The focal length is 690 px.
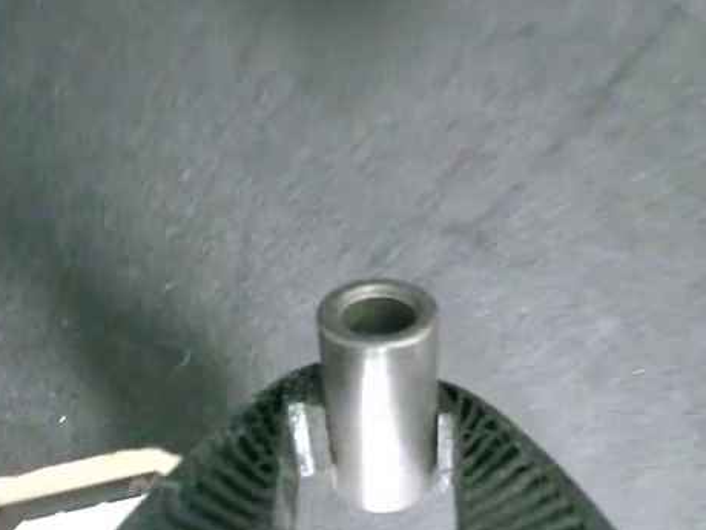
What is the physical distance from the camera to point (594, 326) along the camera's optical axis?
206 millimetres

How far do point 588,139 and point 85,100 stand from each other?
13.5 cm

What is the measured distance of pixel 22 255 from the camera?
0.21m

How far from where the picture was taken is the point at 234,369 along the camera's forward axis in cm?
21.8

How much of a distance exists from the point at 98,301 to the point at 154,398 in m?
0.04

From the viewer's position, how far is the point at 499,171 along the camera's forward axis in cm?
19.2

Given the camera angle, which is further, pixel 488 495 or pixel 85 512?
pixel 85 512

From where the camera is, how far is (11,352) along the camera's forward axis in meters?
0.22

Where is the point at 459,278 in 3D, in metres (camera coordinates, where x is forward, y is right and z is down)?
(0.204, 0.032, 0.004)

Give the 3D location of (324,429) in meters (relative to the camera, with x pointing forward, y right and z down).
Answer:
(0.124, -0.005, 0.029)

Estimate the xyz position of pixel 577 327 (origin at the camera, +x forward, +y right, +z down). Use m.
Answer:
(0.207, 0.069, 0.019)

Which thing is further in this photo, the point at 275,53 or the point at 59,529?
the point at 59,529

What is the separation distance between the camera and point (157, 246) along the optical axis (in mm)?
205

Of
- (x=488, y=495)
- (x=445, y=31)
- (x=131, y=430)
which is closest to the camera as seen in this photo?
(x=488, y=495)

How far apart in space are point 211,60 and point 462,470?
13.0 centimetres

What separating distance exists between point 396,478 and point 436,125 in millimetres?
103

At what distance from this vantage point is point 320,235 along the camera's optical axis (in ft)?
0.66

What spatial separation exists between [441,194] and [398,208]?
0.01m

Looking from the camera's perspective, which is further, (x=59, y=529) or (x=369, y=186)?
(x=59, y=529)

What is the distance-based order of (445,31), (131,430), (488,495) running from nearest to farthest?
(488,495)
(445,31)
(131,430)

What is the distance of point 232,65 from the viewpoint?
7.36 inches

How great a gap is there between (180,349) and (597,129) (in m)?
0.14

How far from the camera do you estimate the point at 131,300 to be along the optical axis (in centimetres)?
21.2
